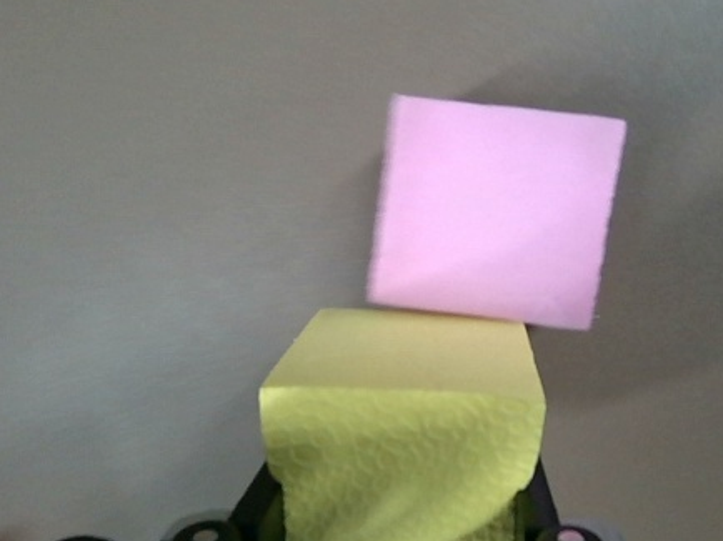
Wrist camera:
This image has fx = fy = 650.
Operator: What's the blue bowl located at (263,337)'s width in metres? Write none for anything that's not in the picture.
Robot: none
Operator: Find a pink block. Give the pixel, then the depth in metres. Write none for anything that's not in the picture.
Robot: (498,208), 0.181 m
